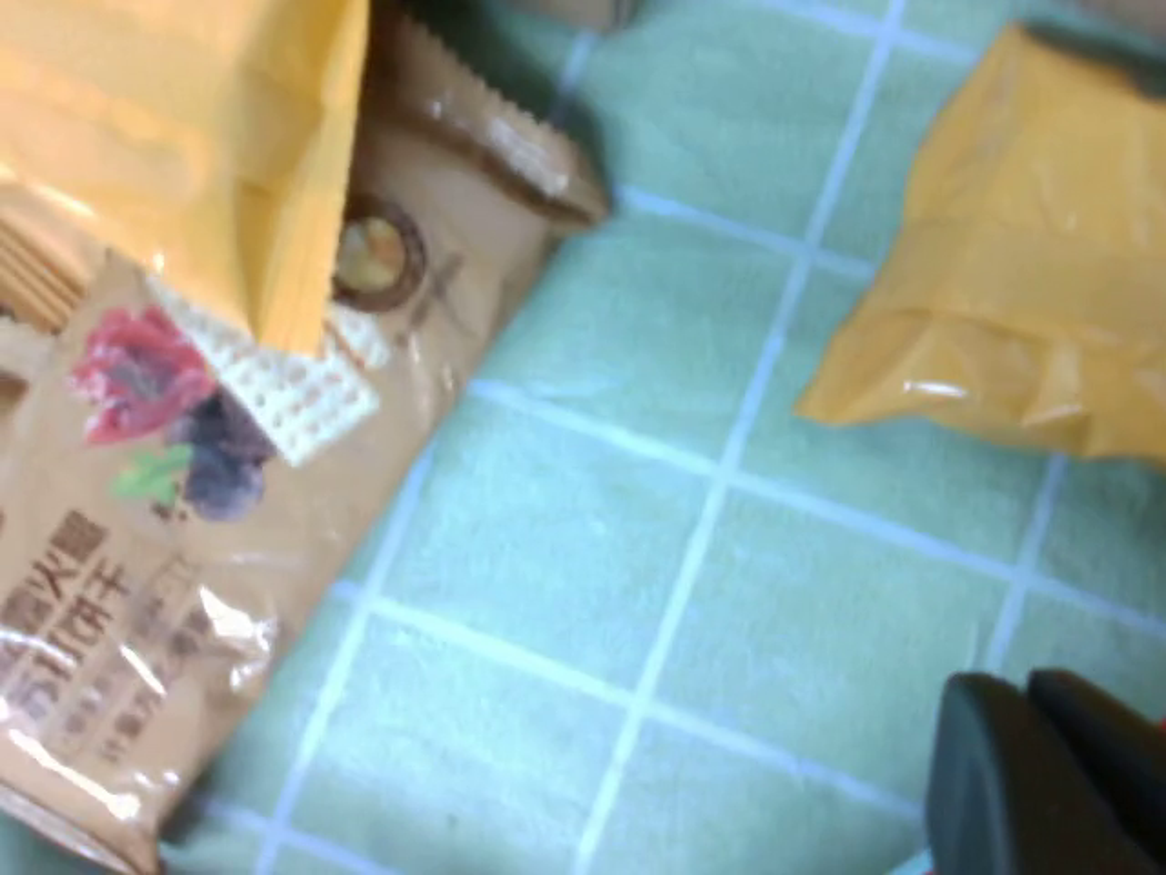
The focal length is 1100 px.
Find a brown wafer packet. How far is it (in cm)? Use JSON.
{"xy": [172, 555], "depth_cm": 16.5}
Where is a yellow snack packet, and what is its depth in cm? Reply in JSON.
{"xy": [188, 128], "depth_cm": 14.9}
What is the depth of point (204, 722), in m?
0.164
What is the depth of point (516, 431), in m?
0.187
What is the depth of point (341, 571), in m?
0.185
